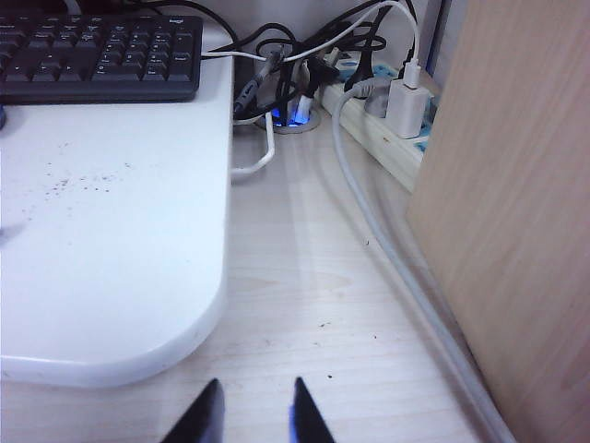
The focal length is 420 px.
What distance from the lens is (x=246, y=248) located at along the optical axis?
305 millimetres

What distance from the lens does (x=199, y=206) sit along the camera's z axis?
0.815 ft

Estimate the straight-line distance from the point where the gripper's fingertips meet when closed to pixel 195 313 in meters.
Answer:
0.10

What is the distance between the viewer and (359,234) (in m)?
0.32

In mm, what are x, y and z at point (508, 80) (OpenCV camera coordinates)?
(102, -68, 206)

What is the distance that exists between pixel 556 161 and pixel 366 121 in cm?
24.8

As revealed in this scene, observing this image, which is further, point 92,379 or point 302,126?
point 302,126

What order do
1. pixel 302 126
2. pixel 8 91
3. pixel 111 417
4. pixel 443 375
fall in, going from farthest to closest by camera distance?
pixel 302 126 > pixel 8 91 > pixel 443 375 > pixel 111 417

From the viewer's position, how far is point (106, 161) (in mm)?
279

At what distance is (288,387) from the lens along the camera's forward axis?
0.23 metres

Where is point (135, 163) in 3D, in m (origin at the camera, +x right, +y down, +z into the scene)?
(-0.109, -0.037, 0.278)

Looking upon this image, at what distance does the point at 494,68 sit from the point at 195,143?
0.20 metres

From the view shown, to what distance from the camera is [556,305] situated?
0.585 feet

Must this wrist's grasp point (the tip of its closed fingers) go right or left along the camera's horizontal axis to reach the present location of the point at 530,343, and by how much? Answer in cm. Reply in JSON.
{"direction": "right", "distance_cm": 11.6}

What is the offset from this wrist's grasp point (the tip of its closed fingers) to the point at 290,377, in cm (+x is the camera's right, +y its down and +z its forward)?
(0.4, 4.8, 13.4)

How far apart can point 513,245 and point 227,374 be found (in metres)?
0.16

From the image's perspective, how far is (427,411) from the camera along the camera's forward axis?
0.22 m

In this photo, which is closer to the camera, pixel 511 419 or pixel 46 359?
pixel 46 359

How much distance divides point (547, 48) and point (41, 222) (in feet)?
0.86

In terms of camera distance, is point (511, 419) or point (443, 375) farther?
point (443, 375)

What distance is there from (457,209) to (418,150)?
116 mm

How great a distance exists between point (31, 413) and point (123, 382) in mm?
72

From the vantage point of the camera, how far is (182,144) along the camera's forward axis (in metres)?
0.30

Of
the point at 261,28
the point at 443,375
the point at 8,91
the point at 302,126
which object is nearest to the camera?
the point at 443,375

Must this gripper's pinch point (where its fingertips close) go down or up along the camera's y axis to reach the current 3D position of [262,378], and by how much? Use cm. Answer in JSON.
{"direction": "down", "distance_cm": 4.9}

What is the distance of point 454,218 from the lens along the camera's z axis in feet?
0.86

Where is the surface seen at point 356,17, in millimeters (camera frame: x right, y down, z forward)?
(71, -257, 537)
